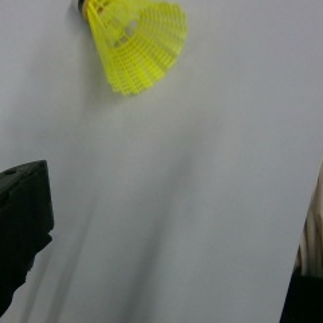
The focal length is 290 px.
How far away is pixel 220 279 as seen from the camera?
0.204 meters

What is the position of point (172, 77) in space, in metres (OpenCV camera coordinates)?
(0.009, -0.063, 0.217)

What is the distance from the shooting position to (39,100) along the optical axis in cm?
21.1

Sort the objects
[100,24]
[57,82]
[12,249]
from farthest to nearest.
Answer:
[57,82] > [100,24] > [12,249]

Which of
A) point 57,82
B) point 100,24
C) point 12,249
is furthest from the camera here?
point 57,82

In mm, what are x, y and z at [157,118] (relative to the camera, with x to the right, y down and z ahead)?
(-2, -31, 213)

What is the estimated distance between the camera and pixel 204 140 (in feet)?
0.700

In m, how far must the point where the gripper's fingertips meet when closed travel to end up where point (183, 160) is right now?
0.100

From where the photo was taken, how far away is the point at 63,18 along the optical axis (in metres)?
0.218

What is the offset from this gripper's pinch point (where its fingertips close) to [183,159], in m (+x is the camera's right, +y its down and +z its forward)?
(0.004, -0.004, 0.100)

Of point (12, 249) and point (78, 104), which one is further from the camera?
point (78, 104)

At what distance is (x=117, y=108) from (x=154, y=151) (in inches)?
1.61

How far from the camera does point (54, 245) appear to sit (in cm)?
20.1

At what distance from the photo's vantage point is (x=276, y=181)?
21.3 centimetres

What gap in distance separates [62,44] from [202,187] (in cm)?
14.6

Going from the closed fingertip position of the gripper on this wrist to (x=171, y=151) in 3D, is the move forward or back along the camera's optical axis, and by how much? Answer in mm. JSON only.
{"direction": "forward", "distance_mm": 100}

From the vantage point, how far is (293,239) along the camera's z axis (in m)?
0.209

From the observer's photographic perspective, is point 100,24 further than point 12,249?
Yes

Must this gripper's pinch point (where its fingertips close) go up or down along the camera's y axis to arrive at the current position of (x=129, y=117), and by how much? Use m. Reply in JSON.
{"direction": "up", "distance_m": 0.034}

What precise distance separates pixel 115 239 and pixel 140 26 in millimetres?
151

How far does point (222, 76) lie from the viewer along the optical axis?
21.9 centimetres

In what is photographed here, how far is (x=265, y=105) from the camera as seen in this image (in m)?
0.218

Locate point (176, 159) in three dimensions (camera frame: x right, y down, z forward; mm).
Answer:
(11, -1, 211)

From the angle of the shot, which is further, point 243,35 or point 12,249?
point 243,35

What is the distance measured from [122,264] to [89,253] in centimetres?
2.4

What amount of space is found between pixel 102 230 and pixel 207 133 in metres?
0.102
